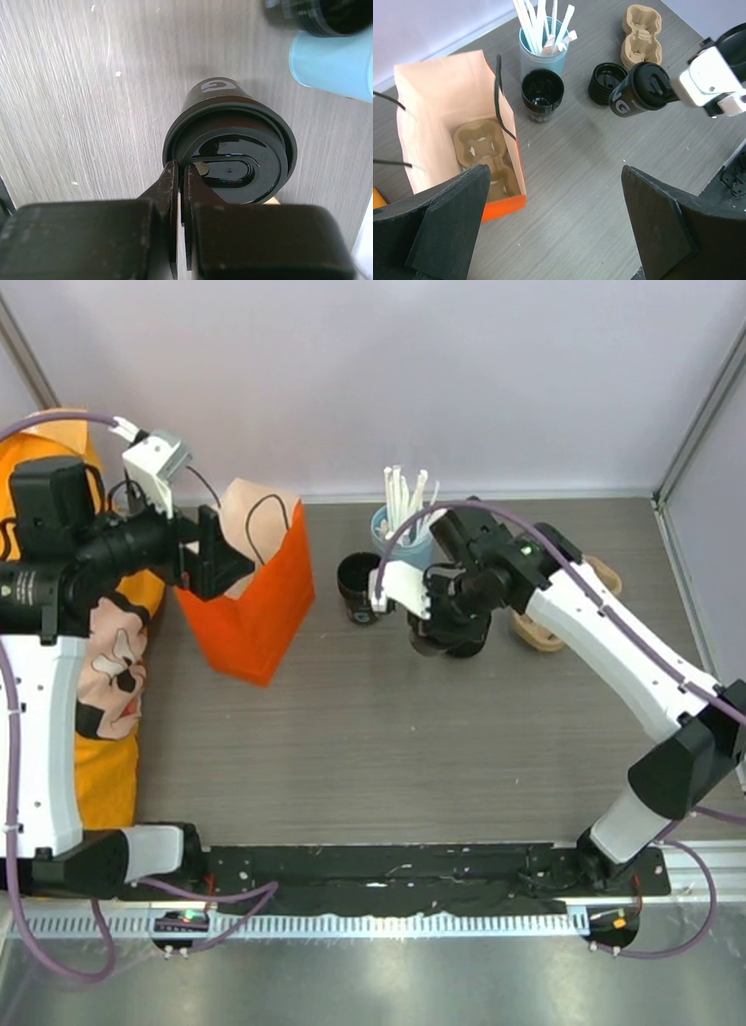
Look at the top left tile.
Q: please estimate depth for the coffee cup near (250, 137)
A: Roughly 0.128 m from the viewpoint.
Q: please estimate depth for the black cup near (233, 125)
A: Roughly 0.124 m from the viewpoint.
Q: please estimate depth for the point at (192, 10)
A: Roughly 0.296 m from the viewpoint.
